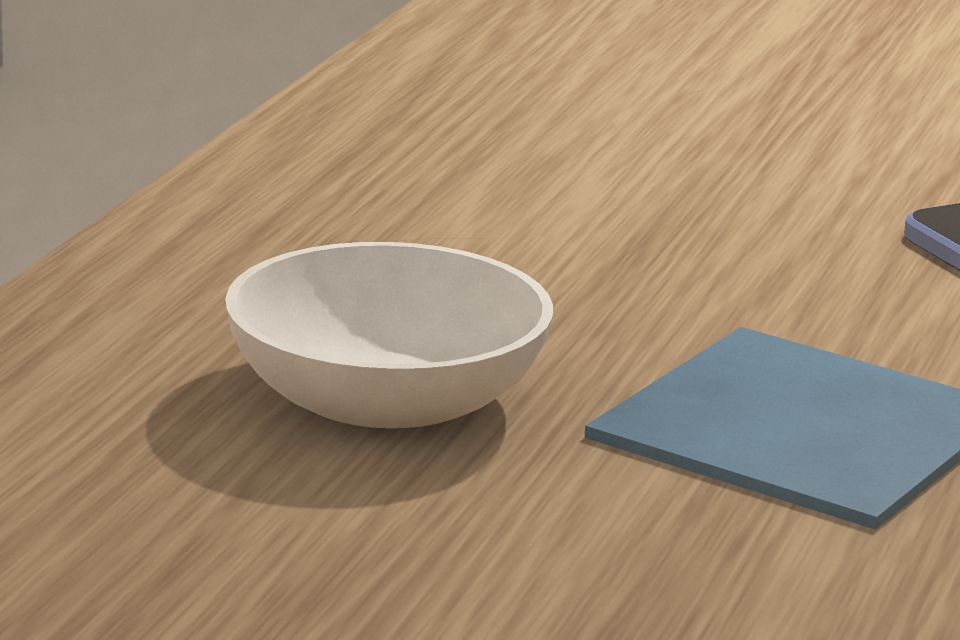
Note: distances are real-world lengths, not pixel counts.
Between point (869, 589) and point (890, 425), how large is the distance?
9.1 centimetres

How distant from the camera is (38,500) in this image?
2.411 feet

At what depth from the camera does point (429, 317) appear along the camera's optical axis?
2.717ft

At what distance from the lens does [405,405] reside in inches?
29.86

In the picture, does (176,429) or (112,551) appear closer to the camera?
(112,551)

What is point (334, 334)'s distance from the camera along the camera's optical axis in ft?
2.700

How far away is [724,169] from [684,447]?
0.776ft

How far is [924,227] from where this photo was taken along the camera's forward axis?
924mm

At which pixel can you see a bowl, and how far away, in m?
(388, 326), 0.828 m

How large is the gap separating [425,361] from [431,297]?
0.88 inches

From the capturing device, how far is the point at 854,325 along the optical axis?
86.6cm

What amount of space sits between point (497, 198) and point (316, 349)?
155 millimetres

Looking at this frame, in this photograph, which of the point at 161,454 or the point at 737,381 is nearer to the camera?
the point at 161,454

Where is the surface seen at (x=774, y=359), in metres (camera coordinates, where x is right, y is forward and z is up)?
(0.086, 0.830, -0.012)

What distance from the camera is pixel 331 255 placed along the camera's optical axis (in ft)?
2.711

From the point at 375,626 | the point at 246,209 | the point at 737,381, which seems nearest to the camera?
the point at 375,626

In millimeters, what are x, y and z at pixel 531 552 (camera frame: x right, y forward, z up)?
(13, 720, -59)

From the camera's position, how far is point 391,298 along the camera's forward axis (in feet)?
2.726
